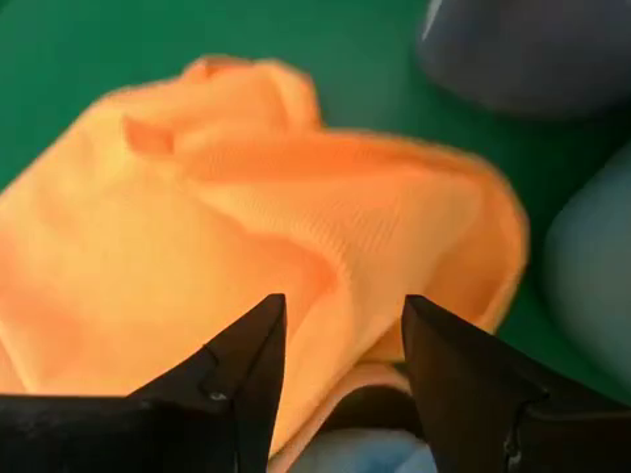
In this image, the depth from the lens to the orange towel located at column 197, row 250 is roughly 19.6 centimeters.
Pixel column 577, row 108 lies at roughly 18.6 centimeters from the camera.
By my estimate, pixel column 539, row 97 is 17.9 centimeters from the camera.
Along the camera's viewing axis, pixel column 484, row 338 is 8.0 centimeters out.
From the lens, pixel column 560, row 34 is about 13.5 centimeters away.
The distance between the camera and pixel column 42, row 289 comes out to 19.7 centimeters.
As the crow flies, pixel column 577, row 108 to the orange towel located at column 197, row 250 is 17.7 centimeters.
